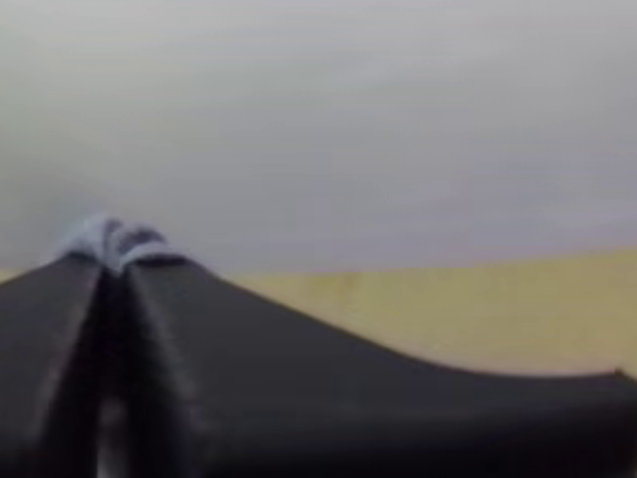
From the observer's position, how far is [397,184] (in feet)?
2.199

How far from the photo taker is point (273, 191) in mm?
722

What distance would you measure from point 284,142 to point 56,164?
11.16 inches

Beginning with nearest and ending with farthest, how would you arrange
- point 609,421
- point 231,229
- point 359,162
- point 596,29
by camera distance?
point 609,421, point 596,29, point 359,162, point 231,229

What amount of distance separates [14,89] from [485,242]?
0.504 m

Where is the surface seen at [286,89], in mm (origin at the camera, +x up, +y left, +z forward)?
(127, 27, 642)

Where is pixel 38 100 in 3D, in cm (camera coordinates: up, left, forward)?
(14.1, 29.0, 74.5)

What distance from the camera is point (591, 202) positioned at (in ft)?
2.026

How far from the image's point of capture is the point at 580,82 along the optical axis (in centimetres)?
55.5

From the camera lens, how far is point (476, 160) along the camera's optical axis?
0.627 metres

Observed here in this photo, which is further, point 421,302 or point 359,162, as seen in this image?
point 359,162

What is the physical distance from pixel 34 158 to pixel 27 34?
0.164 m

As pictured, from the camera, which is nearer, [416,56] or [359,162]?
[416,56]

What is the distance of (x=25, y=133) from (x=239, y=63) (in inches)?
11.57

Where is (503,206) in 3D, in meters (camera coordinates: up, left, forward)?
(0.022, -0.161, 0.649)

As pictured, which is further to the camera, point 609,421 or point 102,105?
point 102,105

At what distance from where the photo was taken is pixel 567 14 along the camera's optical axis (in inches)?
20.61

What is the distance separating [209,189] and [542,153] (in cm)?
32.6

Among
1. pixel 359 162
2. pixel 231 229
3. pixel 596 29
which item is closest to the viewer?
pixel 596 29

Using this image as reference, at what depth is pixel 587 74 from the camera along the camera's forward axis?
54.9 centimetres

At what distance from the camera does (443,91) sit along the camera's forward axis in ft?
1.958

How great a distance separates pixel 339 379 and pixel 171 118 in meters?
0.673

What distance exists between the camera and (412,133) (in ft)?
2.069
